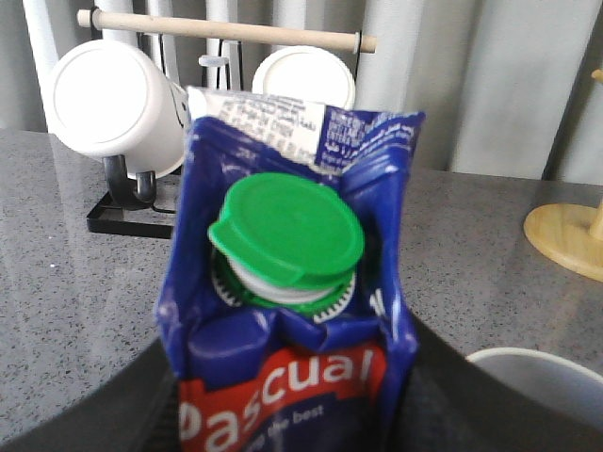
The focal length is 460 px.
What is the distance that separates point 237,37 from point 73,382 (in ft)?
0.90

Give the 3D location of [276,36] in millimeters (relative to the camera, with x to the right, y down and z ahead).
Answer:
(-20, -138, 375)

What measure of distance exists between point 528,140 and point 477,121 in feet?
0.20

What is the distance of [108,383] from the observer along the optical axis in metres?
0.08

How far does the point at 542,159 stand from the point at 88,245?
0.49 m

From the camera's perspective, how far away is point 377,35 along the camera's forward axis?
1.635 ft

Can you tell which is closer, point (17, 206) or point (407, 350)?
point (407, 350)

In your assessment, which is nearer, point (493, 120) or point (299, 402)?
point (299, 402)

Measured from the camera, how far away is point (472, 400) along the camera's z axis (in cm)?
6.7

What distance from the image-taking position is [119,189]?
0.33 meters

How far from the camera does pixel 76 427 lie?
0.204 feet

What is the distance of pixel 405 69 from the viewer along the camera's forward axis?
0.50 meters

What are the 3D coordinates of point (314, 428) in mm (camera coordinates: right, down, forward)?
(3, 44, 93)

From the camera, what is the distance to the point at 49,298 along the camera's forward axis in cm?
33.8

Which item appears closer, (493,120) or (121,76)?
(121,76)

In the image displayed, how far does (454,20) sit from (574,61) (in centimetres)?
13.1

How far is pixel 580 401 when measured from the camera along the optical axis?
7.42 inches

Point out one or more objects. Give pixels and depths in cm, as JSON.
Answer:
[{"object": "milk carton", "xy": [293, 312], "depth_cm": 8.9}]
